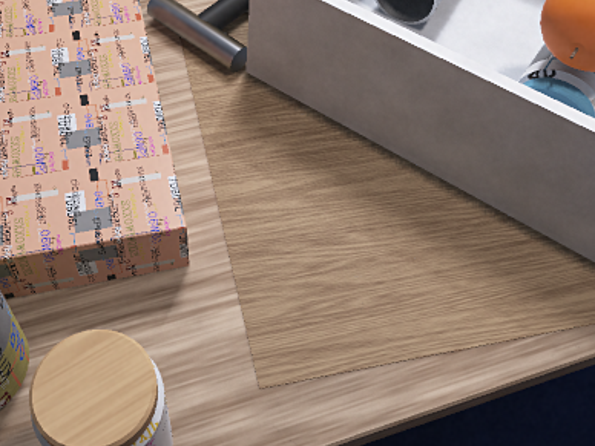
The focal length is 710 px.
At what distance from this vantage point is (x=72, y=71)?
1.842 ft

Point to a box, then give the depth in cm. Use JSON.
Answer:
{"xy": [39, 140], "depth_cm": 52.1}

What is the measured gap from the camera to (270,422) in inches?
19.13

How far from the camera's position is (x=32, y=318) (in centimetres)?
50.7

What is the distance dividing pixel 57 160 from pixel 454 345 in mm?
320

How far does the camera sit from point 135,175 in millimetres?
513

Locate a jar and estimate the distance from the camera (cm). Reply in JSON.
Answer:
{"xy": [103, 416], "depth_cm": 36.0}

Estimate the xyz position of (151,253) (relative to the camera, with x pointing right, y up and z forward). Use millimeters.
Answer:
(-107, -22, 511)

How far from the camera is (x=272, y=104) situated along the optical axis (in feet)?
2.082

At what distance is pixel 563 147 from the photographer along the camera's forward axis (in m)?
0.513

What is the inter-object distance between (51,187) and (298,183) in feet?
0.658

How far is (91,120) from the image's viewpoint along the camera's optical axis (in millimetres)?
536

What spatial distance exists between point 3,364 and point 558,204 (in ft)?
1.347

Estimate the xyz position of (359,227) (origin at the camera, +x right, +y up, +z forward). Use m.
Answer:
(0.048, -0.003, 0.574)

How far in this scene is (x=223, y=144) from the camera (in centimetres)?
60.5
